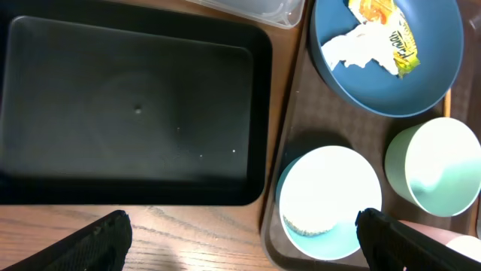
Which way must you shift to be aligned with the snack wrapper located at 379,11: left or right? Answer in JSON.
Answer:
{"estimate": "right"}
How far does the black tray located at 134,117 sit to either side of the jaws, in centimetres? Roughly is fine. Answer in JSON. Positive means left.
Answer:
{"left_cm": 11}
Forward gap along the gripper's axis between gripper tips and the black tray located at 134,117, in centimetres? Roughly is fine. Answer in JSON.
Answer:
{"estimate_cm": 17}
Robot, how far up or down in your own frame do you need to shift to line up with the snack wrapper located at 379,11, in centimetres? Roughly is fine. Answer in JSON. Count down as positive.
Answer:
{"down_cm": -8}
